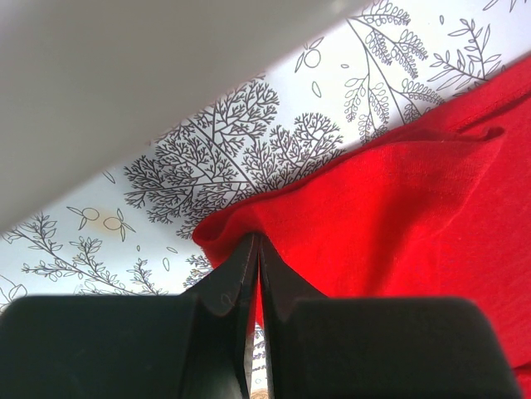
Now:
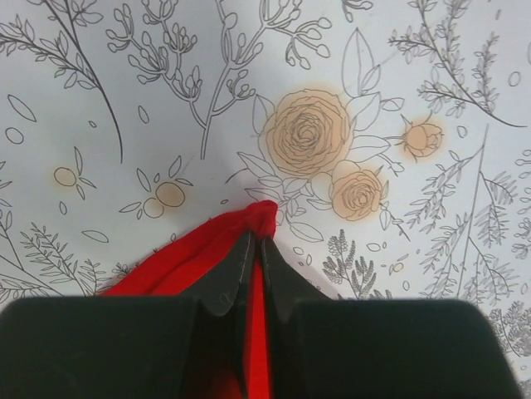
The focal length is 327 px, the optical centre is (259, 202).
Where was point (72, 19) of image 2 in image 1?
out of view
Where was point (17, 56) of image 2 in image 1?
out of view
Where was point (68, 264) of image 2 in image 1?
out of view
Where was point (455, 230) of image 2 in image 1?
out of view
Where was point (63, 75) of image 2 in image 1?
out of view
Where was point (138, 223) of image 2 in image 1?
out of view
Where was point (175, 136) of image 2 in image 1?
out of view
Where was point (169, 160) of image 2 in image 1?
out of view
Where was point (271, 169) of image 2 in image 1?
out of view
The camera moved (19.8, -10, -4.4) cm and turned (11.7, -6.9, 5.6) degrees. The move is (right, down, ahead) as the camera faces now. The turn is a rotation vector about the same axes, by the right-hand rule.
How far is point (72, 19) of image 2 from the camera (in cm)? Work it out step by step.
In image 1: out of view, so can't triangulate
Estimated depth: about 11.0 cm
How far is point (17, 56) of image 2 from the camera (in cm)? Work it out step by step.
In image 1: out of view, so can't triangulate
Estimated depth: about 11.2 cm
